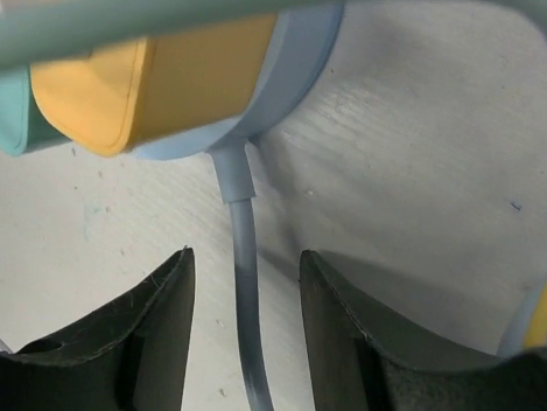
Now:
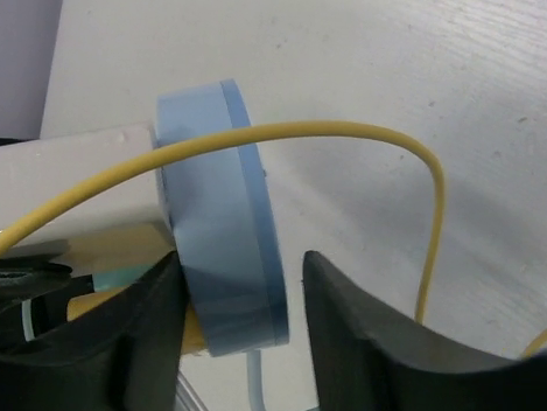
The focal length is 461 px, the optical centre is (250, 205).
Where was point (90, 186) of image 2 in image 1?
moved
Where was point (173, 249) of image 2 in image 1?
moved
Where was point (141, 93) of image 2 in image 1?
out of view
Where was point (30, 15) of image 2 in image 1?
out of view
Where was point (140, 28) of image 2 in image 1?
out of view
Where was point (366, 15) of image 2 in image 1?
out of view
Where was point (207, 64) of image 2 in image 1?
out of view
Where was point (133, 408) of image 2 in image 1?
on the gripper
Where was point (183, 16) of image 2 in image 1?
out of view
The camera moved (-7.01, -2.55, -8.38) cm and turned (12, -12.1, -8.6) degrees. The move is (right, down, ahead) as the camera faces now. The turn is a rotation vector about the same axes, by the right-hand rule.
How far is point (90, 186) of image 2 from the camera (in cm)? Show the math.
Same point in image 1: it moved, so can't triangulate
Depth ~ 10.2 cm
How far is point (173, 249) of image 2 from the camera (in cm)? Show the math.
Same point in image 1: it moved, so can't triangulate
Depth ~ 14.0 cm
